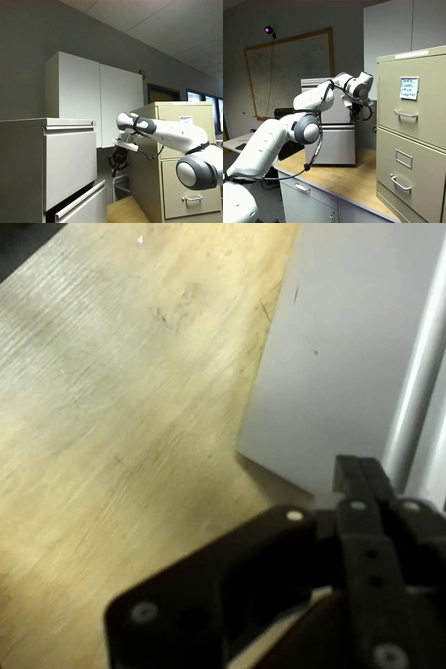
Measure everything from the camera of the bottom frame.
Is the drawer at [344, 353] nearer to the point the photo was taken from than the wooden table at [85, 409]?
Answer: yes
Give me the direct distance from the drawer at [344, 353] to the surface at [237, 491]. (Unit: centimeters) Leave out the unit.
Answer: 26.9
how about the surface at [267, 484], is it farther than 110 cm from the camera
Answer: no
